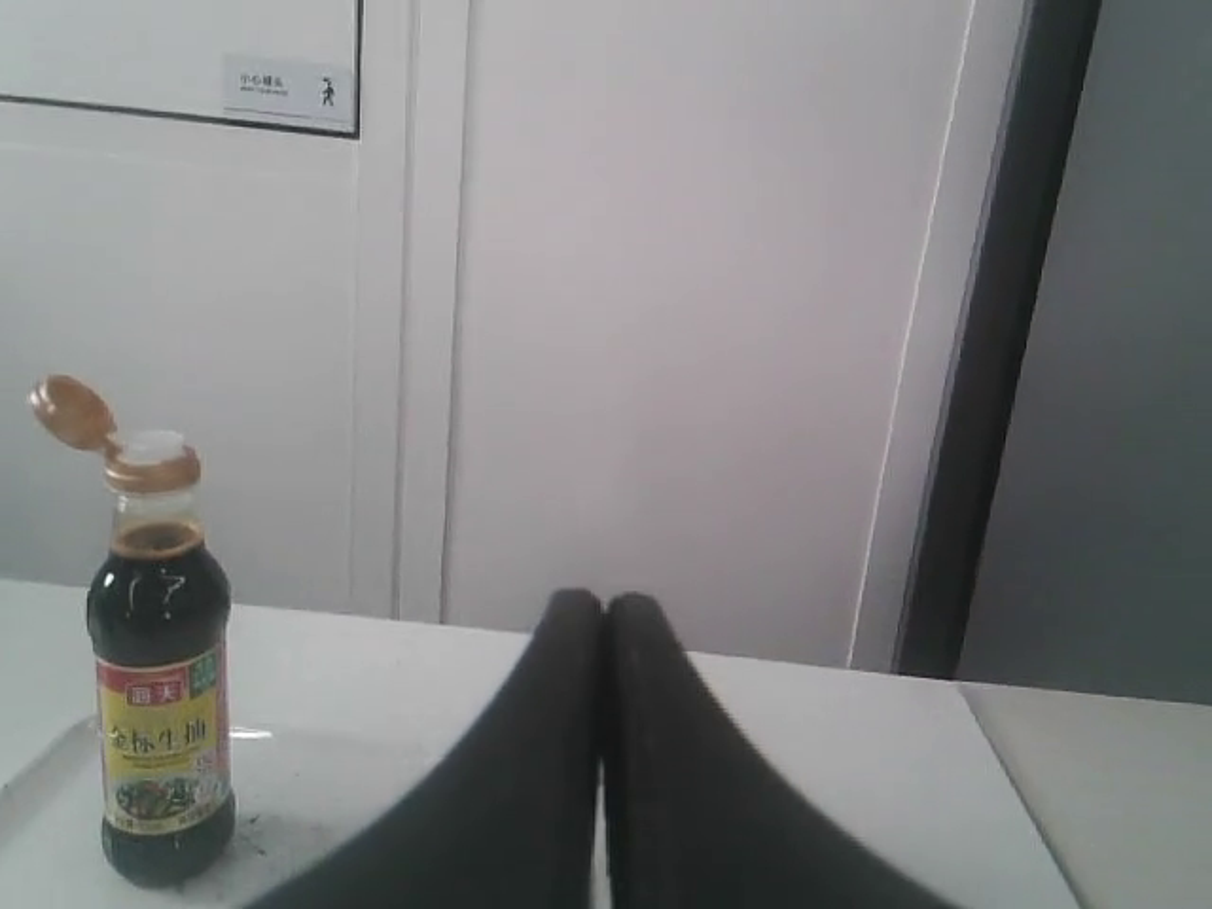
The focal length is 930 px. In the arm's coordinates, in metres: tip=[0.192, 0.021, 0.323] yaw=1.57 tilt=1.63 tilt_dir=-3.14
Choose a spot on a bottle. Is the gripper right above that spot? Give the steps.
Bottle: at (163, 701)
Going straight down, the gripper lands: below the image
Gap right in the image ≈ -0.207 m
Gap up in the image ≈ 0.300 m
Image right, in the arm's axes = (cos(yaw), sin(yaw)) = (cos(1.57), sin(1.57)) = (0.001, 1.000)
Image up, in the arm's axes = (-sin(yaw), cos(yaw)) = (-1.000, 0.001)
Move = gap right · image right + gap up · image up = -0.207 · (0.001, 1.000) + 0.300 · (-1.000, 0.001) = (-0.300, -0.207) m
Goal = tip + move = (0.192, 0.021) + (-0.300, -0.207) = (-0.108, -0.186) m
Distance to move = √((-0.300)² + (-0.207)²) = 0.364 m
Lined up (within 0.02 m)? 0.364 ≥ 0.02, so no
